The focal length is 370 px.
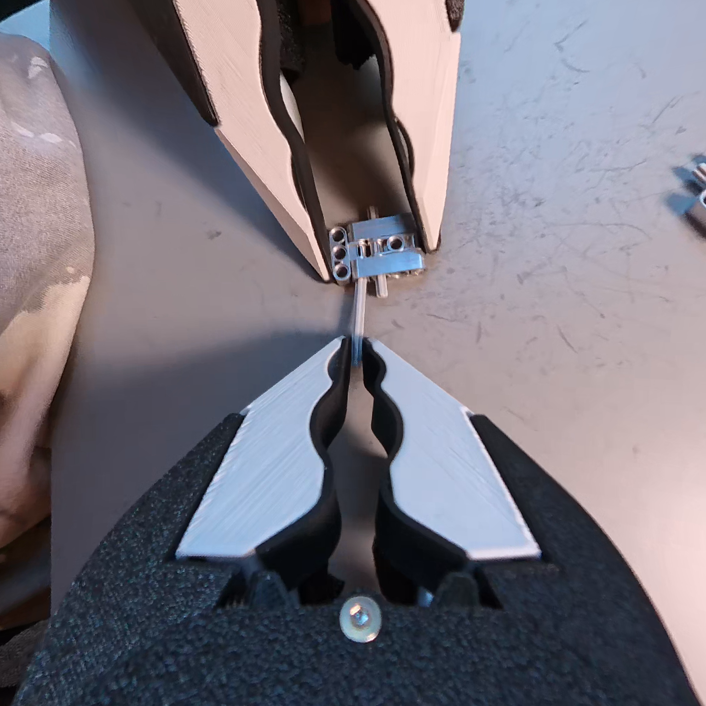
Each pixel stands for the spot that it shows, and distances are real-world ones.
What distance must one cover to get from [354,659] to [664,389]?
0.476 ft

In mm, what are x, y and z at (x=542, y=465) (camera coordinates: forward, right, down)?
(134, 71, 43)

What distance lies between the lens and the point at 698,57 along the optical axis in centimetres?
15.3

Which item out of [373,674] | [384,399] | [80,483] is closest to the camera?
[373,674]

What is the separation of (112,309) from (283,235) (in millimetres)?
90

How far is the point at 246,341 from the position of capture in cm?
16.7

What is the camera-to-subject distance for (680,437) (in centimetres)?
12.7

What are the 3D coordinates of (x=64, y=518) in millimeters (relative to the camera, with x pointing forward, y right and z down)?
(166, -131, 76)

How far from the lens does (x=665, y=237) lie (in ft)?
0.467

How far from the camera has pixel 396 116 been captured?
0.125m

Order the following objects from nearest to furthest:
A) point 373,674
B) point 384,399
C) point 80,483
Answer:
point 373,674
point 384,399
point 80,483

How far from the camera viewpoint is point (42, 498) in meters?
0.182

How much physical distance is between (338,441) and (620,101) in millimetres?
179

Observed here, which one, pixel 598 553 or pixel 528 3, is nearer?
pixel 598 553

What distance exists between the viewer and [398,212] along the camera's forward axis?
0.165 m

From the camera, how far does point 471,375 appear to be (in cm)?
14.6

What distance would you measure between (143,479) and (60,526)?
0.046 metres

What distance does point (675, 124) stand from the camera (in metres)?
0.150

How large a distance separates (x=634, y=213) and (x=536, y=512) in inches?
5.38

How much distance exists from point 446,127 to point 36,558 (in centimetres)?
26.9

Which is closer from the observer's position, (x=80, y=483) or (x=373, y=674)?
(x=373, y=674)

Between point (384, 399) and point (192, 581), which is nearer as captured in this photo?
point (192, 581)

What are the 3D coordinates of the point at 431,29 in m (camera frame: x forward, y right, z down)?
(0.114, 0.023, -0.092)
